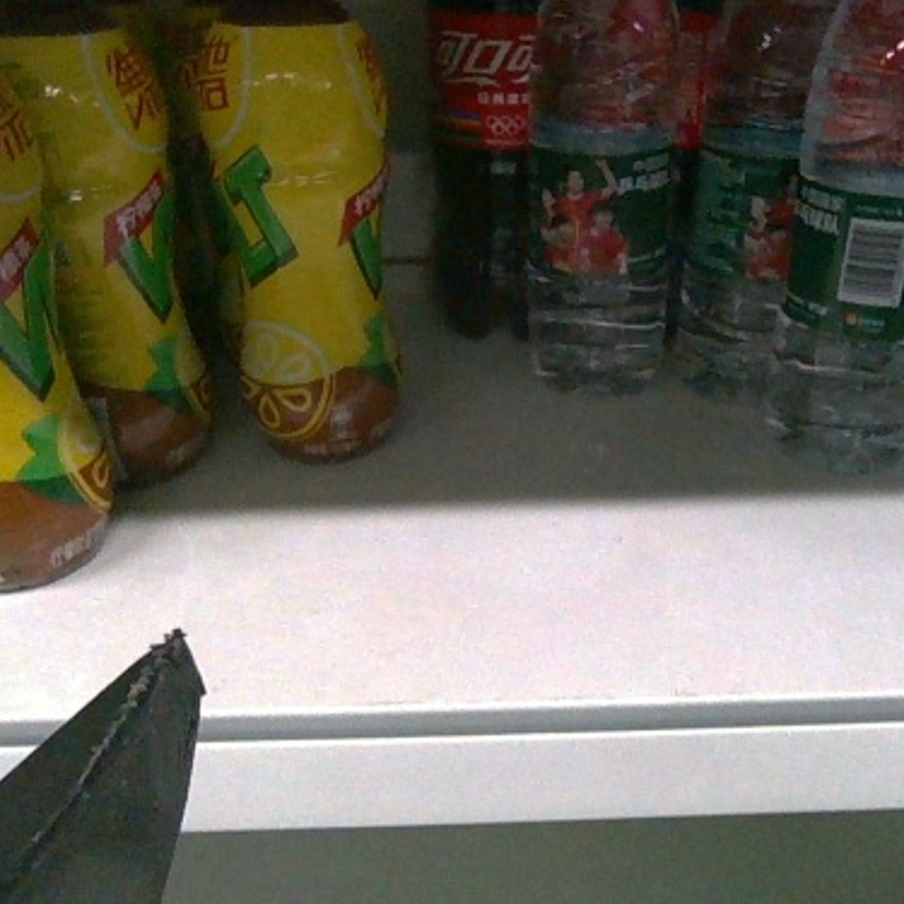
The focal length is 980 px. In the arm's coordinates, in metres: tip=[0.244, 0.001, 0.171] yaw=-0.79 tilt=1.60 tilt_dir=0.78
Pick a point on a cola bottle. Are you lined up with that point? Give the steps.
Cola bottle: at (483, 104)
Spot straight below the gripper: below the picture
Gap right in the picture ≈ -0.020 m
Gap up in the picture ≈ 0.397 m
Picture right, in the arm's axes = (cos(yaw), sin(yaw)) = (cos(-0.79), sin(-0.79)) = (0.704, -0.710)
Picture up, in the arm's axes = (-sin(yaw), cos(yaw)) = (0.710, 0.704)
Move = gap right * picture right + gap up * picture up = -0.020 * (0.704, -0.710) + 0.397 * (0.710, 0.704) = (0.268, 0.294) m
Target = tip + move = (0.244, 0.001) + (0.268, 0.294) = (0.512, 0.295) m
Length of the move = sqrt(0.268^2 + 0.294^2) = 0.398 m
Lined up (within 0.02 m)? 0.398 >= 0.02, so no
